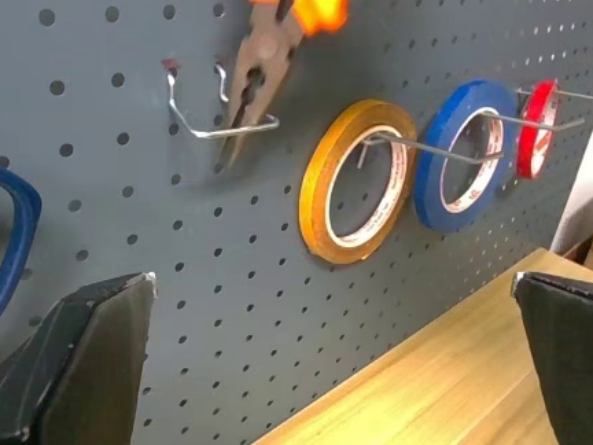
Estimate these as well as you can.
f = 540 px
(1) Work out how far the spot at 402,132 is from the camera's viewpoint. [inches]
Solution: 13.7
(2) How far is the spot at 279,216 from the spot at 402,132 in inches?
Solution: 4.0
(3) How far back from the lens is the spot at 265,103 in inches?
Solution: 9.1
